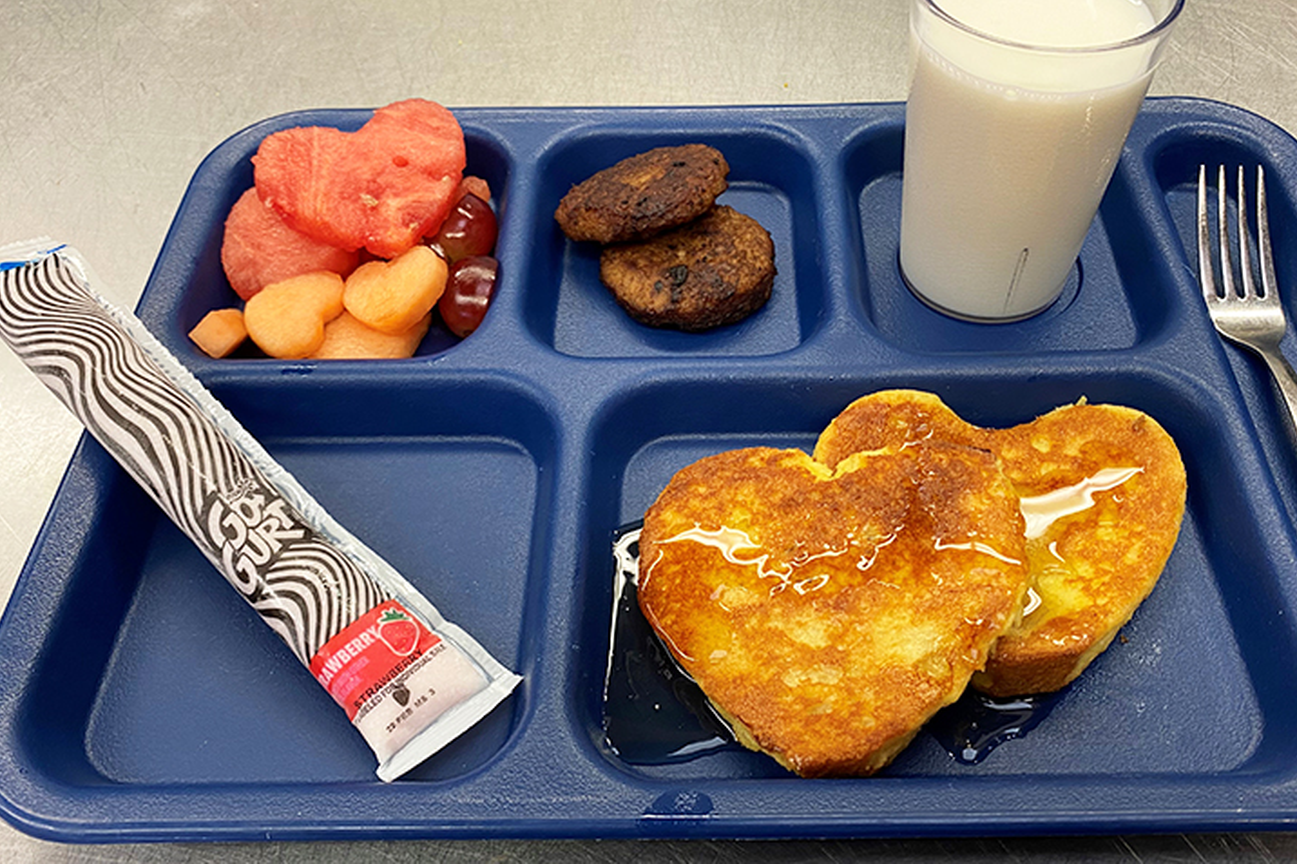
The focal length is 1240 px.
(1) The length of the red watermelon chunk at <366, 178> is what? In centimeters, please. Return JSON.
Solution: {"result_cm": 6.6}
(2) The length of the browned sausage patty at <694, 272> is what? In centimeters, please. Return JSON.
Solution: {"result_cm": 5.4}
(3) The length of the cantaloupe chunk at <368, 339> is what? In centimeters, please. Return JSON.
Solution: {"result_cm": 3.2}
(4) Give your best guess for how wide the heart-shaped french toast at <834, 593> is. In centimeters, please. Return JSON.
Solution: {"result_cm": 9.5}
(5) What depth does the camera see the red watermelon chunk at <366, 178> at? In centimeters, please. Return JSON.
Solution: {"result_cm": 39.1}
